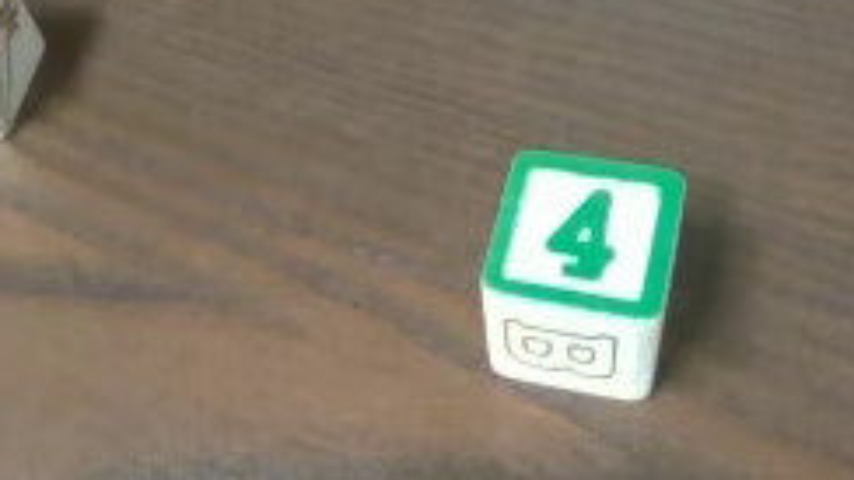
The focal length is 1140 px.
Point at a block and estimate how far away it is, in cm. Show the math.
Pixel: (582, 250)
Edges: (559, 386), (597, 158)
Apparent size = √((597 - 559)² + (386 - 158)²) = 231 px
True size ≈ 4.1 cm
Distance from the camera = focal length × true size / apparent size = 1140 × 4.1 / 231 = 20.2 cm
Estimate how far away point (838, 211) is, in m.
0.216
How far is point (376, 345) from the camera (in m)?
0.218
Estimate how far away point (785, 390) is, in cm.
20.0
